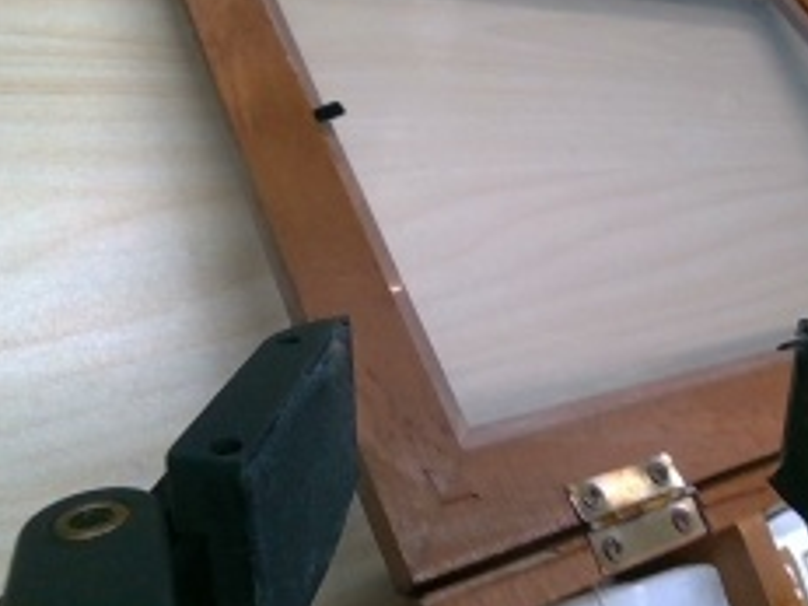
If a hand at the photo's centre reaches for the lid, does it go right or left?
right
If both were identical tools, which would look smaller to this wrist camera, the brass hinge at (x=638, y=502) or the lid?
the lid
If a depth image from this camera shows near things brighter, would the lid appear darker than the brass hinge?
yes
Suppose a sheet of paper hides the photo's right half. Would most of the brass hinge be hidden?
yes
